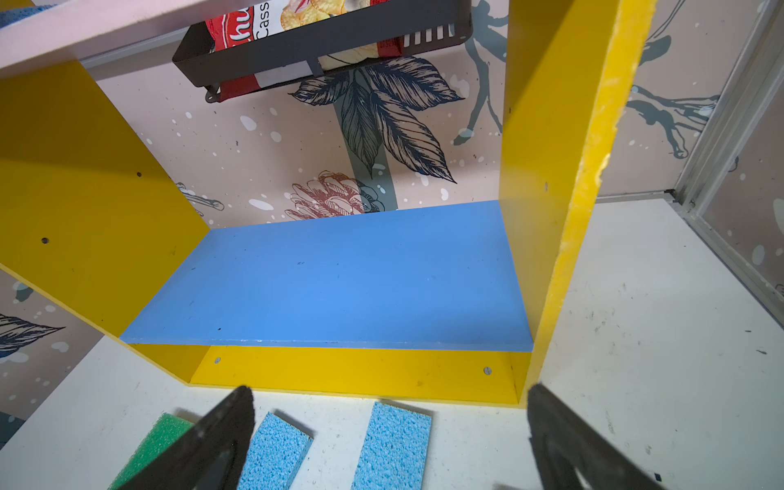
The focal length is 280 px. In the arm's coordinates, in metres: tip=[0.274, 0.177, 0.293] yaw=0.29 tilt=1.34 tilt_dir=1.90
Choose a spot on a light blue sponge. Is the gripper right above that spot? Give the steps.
Light blue sponge: pixel (279, 443)
Going straight down, the gripper lands: below the picture
Gap right in the picture ≈ -0.196 m
Gap up in the picture ≈ 0.072 m
Picture right, in the arm's axes = (cos(yaw), sin(yaw)) = (cos(0.29), sin(0.29)) = (0.958, 0.286)
Picture up, in the arm's axes = (-sin(yaw), cos(yaw)) = (-0.286, 0.958)
Move = gap right * picture right + gap up * picture up = -0.196 * (0.958, 0.286) + 0.072 * (-0.286, 0.958) = (-0.208, 0.013) m
Goal = tip + move = (0.274, 0.177) + (-0.208, 0.013) = (0.066, 0.190) m
Distance to move = sqrt((-0.208)^2 + 0.013^2) = 0.208 m
Lined up (within 0.02 m)? 0.208 >= 0.02, so no
